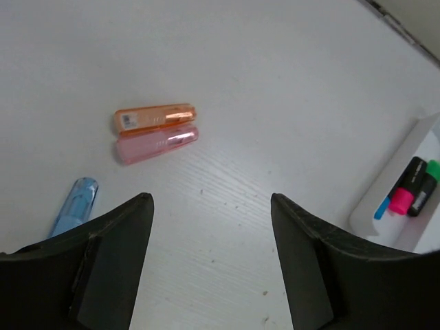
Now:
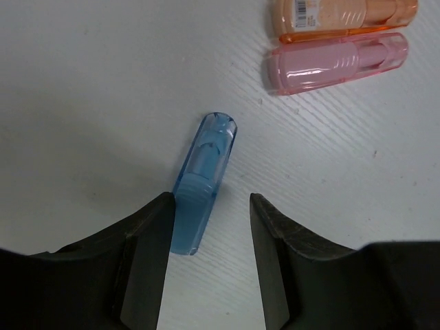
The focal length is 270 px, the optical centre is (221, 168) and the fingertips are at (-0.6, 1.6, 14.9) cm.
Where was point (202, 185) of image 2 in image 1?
[72, 221]
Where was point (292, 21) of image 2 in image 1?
[122, 125]
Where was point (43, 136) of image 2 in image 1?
out of view
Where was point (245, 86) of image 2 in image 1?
[103, 162]
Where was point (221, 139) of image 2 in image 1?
[87, 192]
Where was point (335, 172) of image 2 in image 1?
[176, 207]
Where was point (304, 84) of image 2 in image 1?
[138, 157]
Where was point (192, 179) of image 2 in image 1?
[65, 218]
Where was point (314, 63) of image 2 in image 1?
[141, 145]
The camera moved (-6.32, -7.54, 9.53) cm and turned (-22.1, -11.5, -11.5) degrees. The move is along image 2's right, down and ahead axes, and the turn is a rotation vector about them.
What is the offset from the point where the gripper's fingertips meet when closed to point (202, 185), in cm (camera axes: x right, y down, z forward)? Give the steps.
Same point in image 1: (72, 221)
Lens distortion: small
Corrected for the turn = (72, 221) rotated by (22.1, 11.5, 11.5) degrees = (138, 92)
Parallax in y = 92 − 185 = -93 px
Pixels from centre = 92 − 168 = -76 px
Depth = (focal length × move down − pixels from centre × move ahead) ÷ parallax = (270 × (-7.54) − (-76) × 9.53) ÷ (-93) = (-2035.8 − (-724.28)) ÷ (-93) = -1311.52 ÷ (-93) = 14.1 cm
Right of the camera = (x − centre x) × depth ÷ focal length = (202 − 221) × 14.1 ÷ 270 = -1.0 cm
Down from the camera = (y − centre y) × depth ÷ focal length = (185 − 168) × 14.1 ÷ 270 = 0.9 cm
From the fingertips = (right, down, depth) − fingertips = (-1.0, 0.9, 14.1) − (-0.6, 1.6, 14.9) = (-0.4, -0.7, -0.8) cm
Between the fingers? maybe
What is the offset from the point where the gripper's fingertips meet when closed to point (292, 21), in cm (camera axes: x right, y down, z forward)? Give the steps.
Same point in image 1: (122, 125)
Lens distortion: small
Corrected for the turn = (122, 125) rotated by (22.1, 11.5, 11.5) degrees = (192, -6)
Parallax in x = 192 − 292 = -100 px
Pixels from centre = 192 − 221 = -29 px
Depth = (focal length × move right − pixels from centre × move ahead) ÷ parallax = (270 × (-6.32) − (-29) × 9.53) ÷ (-100) = (-1706.4 − (-276.37)) ÷ (-100) = -1430.03 ÷ (-100) = 14.3 cm
Right of the camera = (x − centre x) × depth ÷ focal length = (292 − 221) × 14.3 ÷ 270 = 3.8 cm
Down from the camera = (y − centre y) × depth ÷ focal length = (21 − 168) × 14.3 ÷ 270 = -7.8 cm
From the fingertips = (right, down, depth) − fingertips = (3.8, -7.8, 14.3) − (-0.6, 1.6, 14.9) = (4.4, -9.4, -0.6) cm
Between the fingers? no
